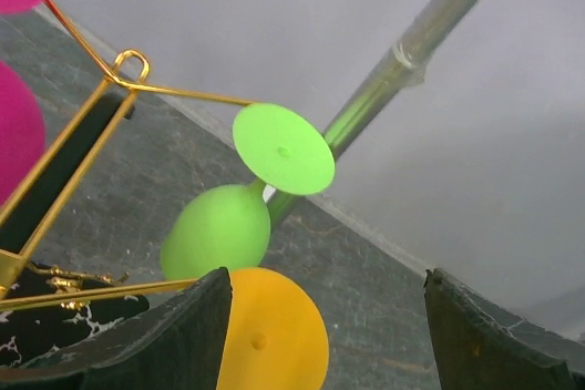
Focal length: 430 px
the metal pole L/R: right
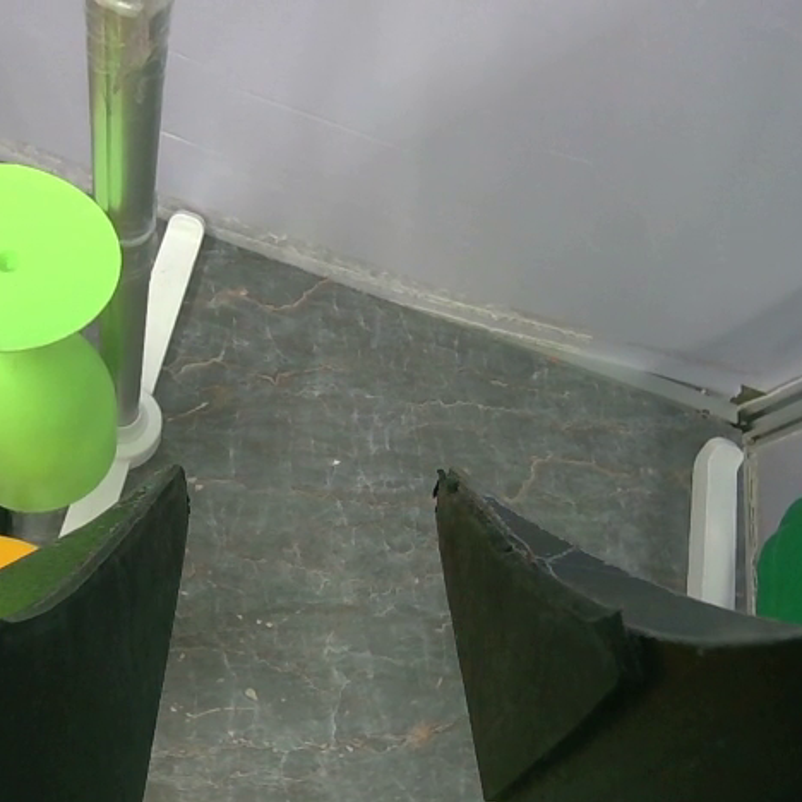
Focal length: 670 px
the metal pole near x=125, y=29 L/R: left
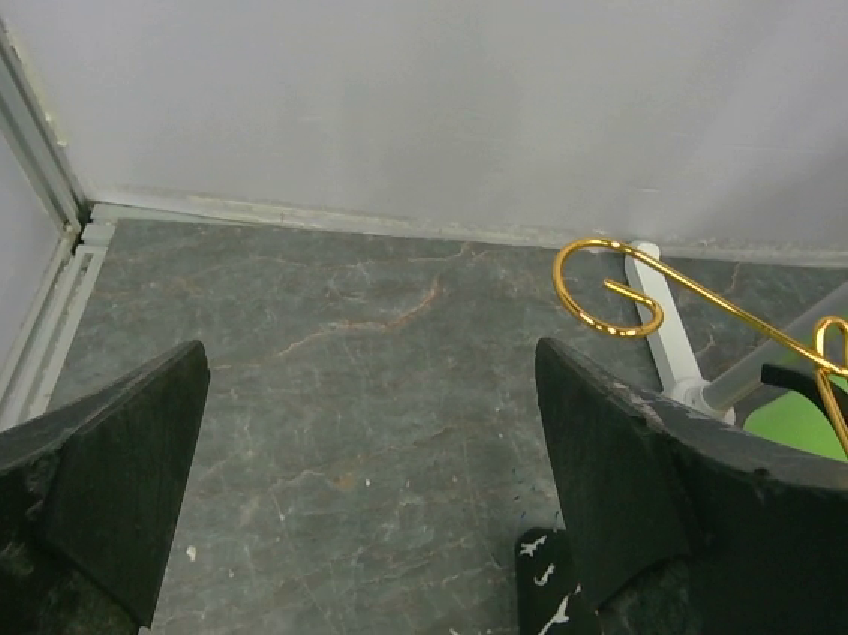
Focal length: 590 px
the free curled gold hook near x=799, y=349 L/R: right
